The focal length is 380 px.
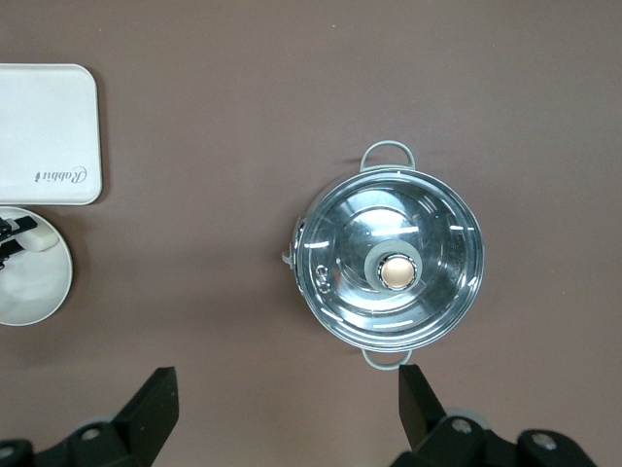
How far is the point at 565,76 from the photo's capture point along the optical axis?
1.893 ft

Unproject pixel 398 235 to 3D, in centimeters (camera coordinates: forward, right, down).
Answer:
(57.5, 13.1, 0.1)

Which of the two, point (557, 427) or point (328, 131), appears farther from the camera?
point (557, 427)

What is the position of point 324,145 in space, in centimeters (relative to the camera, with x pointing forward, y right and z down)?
(59.9, 1.7, -14.2)

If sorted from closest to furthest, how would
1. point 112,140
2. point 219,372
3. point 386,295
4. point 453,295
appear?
1. point 453,295
2. point 386,295
3. point 112,140
4. point 219,372

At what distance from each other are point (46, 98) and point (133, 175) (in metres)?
0.181

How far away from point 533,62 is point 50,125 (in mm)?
772

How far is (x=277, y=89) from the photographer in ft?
1.938

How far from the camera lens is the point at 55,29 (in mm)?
588

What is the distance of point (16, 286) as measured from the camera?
2.087 feet

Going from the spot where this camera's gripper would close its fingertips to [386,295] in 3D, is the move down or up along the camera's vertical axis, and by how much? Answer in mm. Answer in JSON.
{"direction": "down", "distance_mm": 31}

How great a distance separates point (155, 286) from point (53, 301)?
173 millimetres

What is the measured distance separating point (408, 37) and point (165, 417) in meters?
0.610

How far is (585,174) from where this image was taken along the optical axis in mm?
593

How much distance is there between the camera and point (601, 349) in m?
0.626

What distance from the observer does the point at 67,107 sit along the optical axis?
0.597 meters

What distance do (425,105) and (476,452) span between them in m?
0.573

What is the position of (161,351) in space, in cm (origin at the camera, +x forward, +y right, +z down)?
(64.6, -26.2, 20.1)

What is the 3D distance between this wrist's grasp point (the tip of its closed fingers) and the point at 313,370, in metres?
0.509

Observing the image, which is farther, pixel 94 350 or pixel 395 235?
pixel 94 350

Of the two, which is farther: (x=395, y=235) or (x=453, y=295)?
(x=395, y=235)

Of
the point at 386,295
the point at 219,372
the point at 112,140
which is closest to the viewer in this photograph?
the point at 386,295

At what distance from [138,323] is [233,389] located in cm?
20.0

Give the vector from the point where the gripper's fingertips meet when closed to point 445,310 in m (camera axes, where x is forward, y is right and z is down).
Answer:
(0.352, 0.193, 0.044)

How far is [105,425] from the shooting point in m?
0.108

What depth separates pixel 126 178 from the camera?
2.012 feet

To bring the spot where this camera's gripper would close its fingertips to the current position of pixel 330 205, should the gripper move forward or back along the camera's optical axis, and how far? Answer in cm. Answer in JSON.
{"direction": "forward", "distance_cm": 33.5}
